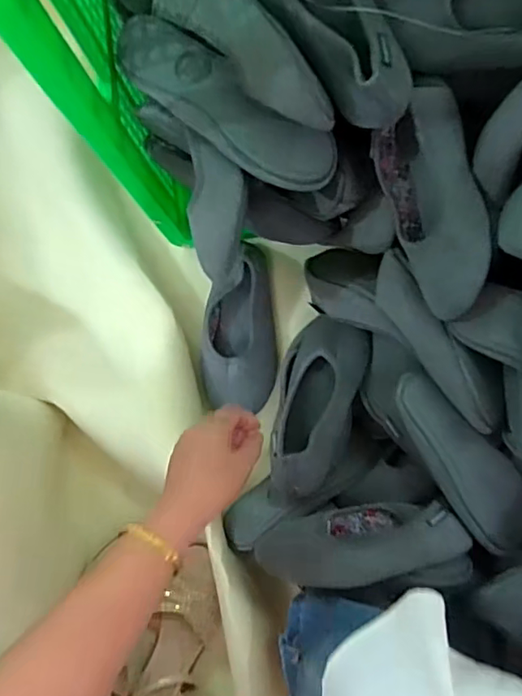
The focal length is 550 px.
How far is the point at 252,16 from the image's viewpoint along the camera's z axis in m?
0.498

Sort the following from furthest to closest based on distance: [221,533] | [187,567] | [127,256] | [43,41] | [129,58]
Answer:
[127,256]
[187,567]
[221,533]
[129,58]
[43,41]

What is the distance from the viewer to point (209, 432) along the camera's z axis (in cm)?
50.1

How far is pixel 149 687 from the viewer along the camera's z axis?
26.52 inches

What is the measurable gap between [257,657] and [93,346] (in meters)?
0.454

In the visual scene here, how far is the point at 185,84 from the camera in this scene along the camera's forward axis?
57.9 cm

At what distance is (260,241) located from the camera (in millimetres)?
798

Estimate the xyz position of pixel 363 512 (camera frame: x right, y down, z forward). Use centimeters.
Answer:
(12.3, 19.7, 62.3)

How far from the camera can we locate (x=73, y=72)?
50.0 cm

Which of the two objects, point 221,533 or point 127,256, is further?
point 127,256

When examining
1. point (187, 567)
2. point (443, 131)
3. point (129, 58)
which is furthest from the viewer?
point (187, 567)

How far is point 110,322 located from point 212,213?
0.276 meters

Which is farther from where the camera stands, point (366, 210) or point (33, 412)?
point (33, 412)

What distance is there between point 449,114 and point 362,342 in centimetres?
26.0

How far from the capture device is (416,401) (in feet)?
1.962

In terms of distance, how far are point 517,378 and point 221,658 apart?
51.8cm

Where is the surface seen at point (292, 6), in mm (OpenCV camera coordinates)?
(32, -297, 522)

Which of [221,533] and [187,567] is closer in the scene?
[221,533]

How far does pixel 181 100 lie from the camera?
584 mm

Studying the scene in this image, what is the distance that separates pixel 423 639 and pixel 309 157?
1.424 ft

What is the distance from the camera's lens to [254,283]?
738 millimetres

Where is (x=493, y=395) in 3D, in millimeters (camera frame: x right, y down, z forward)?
(257, 55, 576)

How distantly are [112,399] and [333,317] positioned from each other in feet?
0.989
